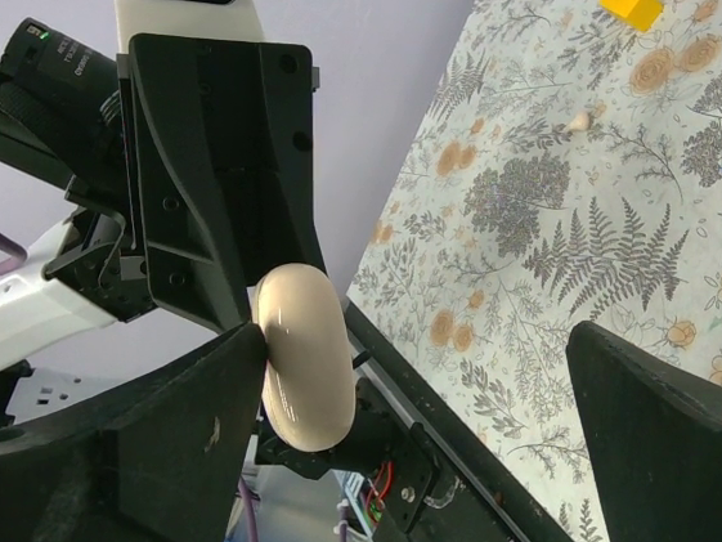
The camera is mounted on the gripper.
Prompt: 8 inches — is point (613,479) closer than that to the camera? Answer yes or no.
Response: yes

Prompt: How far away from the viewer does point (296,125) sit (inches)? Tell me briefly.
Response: Roughly 8.6 inches.

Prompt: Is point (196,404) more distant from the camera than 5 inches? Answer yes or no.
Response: no

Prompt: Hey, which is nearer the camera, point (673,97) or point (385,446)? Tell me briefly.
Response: That's point (673,97).

